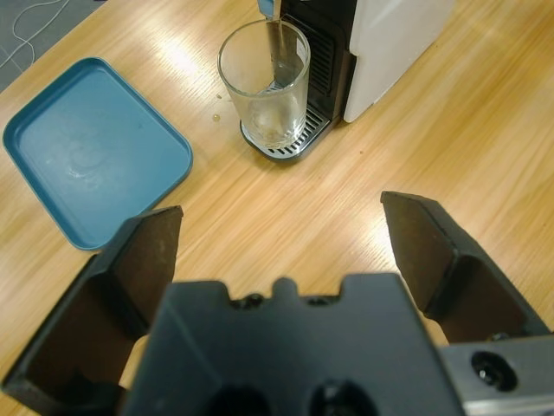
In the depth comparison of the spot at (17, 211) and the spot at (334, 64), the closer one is the spot at (334, 64).
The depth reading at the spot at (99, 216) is 29.5 centimeters.
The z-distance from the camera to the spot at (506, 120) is 28.7 centimeters.
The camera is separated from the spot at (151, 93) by 33.1 centimeters.
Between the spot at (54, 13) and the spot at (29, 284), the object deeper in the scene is the spot at (54, 13).
